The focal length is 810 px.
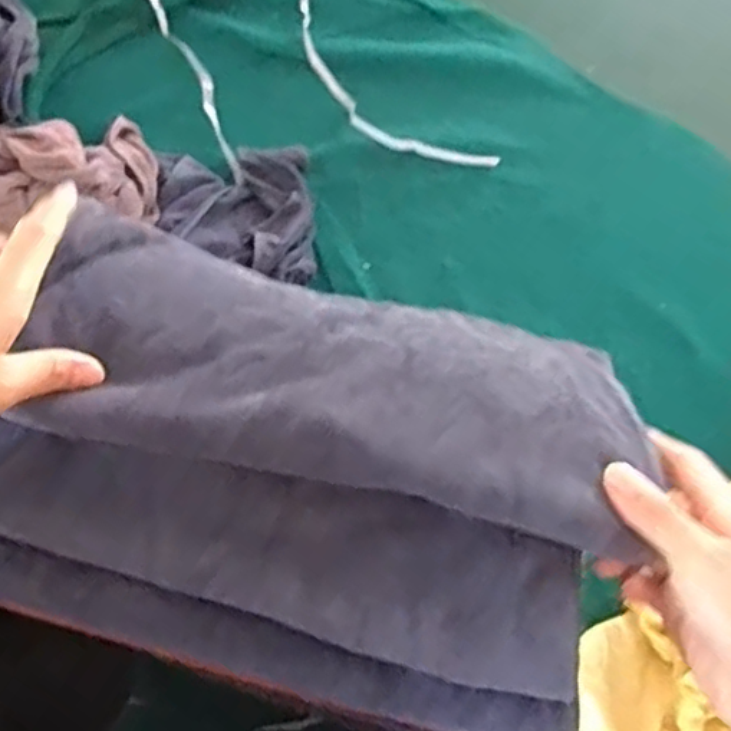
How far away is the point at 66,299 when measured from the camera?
1.283 feet

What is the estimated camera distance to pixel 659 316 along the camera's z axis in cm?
98.3

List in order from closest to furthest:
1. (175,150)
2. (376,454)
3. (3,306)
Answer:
(3,306) < (376,454) < (175,150)

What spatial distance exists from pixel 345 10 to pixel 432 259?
15.46 inches

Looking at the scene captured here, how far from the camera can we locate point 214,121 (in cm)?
99.7

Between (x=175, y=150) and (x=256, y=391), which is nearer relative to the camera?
(x=256, y=391)

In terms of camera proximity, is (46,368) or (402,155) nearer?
(46,368)

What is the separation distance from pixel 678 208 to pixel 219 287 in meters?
0.796

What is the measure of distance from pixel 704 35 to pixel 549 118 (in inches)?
15.85

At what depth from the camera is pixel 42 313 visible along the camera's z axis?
0.383 metres

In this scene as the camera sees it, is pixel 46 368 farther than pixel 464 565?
No

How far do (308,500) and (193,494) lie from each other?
0.180 ft

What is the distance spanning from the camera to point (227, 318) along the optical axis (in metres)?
0.400

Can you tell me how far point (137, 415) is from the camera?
0.361 metres

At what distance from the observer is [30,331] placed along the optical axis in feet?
1.229

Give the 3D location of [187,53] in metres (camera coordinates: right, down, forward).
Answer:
(-0.236, -0.406, 1.030)

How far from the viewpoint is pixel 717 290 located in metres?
1.011

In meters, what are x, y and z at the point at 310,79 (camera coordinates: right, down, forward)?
(-0.076, -0.371, 1.049)

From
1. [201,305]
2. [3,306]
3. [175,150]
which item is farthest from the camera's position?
[175,150]

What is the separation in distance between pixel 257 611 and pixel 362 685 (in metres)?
0.060

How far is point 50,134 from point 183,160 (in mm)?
192

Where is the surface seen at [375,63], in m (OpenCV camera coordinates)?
(0.007, -0.399, 1.079)

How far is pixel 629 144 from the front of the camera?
1087 mm
